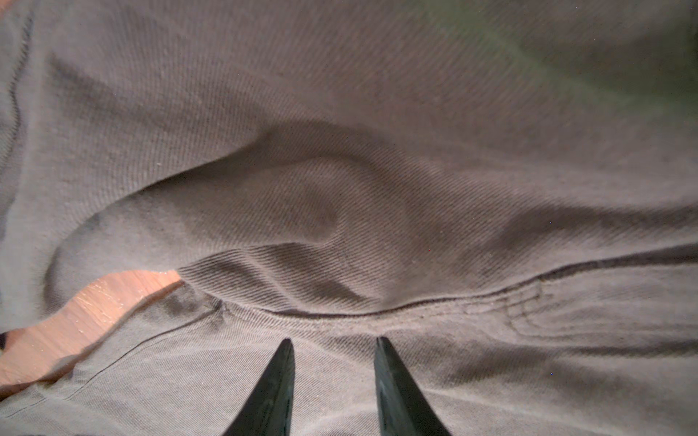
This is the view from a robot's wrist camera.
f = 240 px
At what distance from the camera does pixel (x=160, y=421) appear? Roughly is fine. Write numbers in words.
twenty-two centimetres
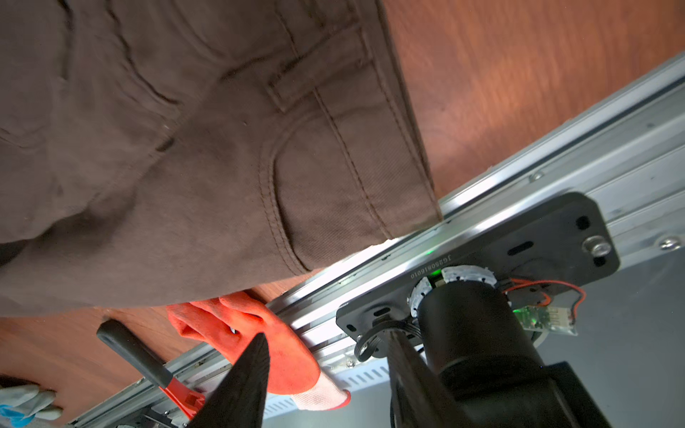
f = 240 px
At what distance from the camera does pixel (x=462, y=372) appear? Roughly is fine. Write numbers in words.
thirteen centimetres
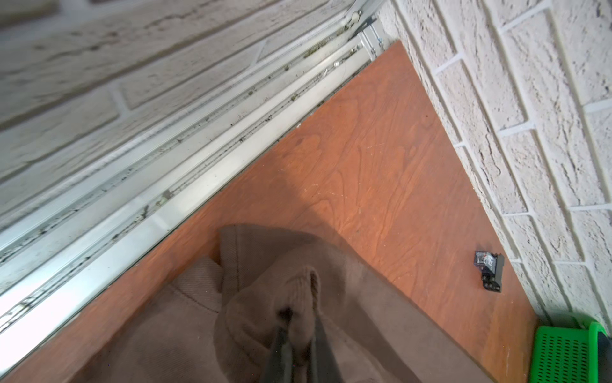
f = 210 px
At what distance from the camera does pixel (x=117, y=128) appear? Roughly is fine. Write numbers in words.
seventeen centimetres
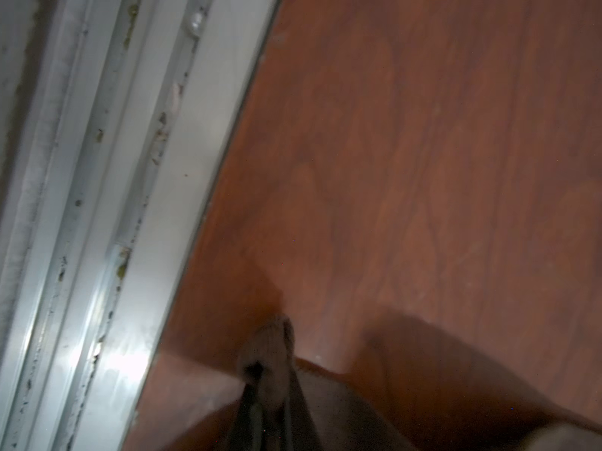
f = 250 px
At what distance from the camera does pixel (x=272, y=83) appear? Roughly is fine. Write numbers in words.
eight centimetres
